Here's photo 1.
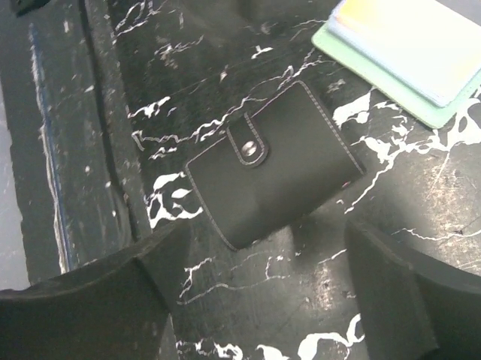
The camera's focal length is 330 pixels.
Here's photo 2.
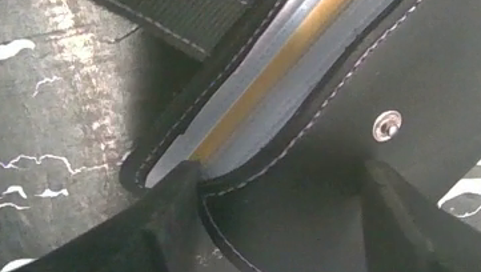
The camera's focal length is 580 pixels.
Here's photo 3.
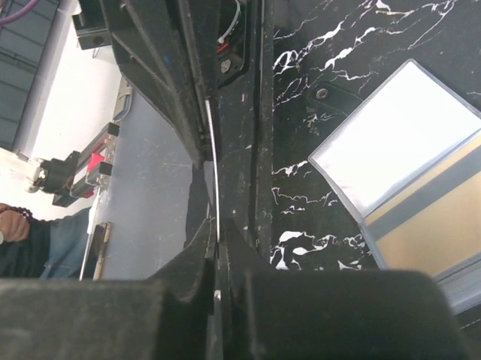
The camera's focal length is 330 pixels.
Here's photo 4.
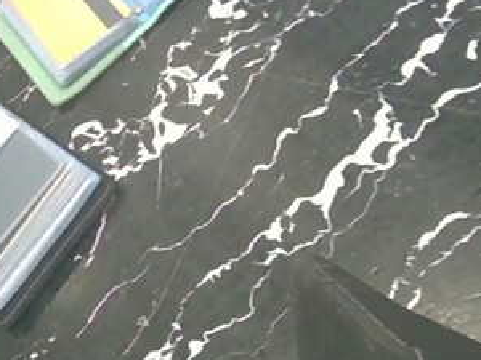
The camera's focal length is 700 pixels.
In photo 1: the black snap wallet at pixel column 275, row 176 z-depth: 20.3 centimetres
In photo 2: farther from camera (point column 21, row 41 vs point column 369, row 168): Point column 21, row 41
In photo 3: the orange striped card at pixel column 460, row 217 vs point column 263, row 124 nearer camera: The orange striped card at pixel column 460, row 217
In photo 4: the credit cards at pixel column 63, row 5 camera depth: 43.6 centimetres
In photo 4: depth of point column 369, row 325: 10.1 centimetres
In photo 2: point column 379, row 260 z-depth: 10.8 centimetres
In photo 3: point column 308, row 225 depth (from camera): 28.0 centimetres
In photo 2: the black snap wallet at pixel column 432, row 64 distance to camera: 13.3 centimetres
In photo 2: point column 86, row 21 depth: 16.0 centimetres
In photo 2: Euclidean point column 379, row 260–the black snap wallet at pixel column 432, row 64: 5.1 centimetres
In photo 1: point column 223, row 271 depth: 24.6 centimetres
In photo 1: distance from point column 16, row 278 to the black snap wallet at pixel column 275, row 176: 30.0 centimetres
